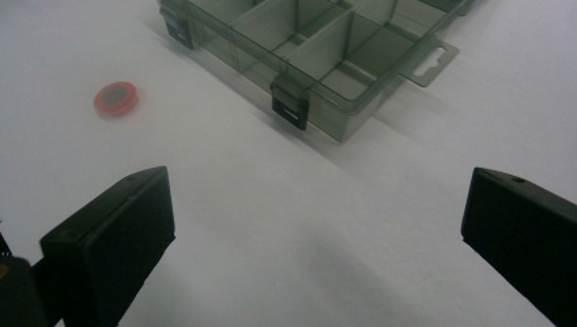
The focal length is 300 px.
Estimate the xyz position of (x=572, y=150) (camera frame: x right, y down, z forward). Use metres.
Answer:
(0.176, -0.008, 0.182)

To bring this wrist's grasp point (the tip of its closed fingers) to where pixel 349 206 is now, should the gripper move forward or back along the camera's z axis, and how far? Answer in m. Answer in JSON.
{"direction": "forward", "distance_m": 0.055}

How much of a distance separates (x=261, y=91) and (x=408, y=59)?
0.099 meters

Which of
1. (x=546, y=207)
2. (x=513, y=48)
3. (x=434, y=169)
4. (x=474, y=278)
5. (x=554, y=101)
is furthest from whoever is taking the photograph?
(x=513, y=48)

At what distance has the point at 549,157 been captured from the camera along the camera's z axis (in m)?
0.180

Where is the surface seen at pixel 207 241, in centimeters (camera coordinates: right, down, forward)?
(-4.3, 4.2, 15.9)

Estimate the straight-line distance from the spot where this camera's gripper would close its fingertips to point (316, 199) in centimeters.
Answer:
6.0

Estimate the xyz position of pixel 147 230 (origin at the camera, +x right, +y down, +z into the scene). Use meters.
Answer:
(-0.036, 0.017, 0.076)

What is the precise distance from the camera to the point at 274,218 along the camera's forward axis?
6.50 inches

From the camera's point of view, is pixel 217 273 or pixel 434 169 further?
pixel 434 169

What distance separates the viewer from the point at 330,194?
0.563 ft

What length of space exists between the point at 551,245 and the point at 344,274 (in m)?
0.096

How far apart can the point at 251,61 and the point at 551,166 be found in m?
0.196

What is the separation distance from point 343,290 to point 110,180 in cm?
14.9

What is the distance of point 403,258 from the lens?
0.152m

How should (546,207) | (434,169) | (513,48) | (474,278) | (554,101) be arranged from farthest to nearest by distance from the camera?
(513,48)
(554,101)
(434,169)
(474,278)
(546,207)

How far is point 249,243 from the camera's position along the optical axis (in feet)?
0.519

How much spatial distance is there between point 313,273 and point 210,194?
74mm

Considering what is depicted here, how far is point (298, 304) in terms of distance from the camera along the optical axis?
0.143 m

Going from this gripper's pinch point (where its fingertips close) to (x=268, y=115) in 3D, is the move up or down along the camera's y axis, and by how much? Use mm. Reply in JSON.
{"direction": "up", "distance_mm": 39}

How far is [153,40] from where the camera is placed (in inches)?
9.63

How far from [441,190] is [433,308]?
0.065 metres

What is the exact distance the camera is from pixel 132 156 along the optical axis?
0.617 feet

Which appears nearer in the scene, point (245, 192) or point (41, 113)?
point (245, 192)

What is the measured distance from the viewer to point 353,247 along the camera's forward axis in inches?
6.14

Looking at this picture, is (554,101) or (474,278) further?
(554,101)

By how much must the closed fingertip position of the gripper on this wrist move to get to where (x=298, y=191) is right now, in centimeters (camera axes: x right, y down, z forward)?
(-0.3, 1.0, 6.1)
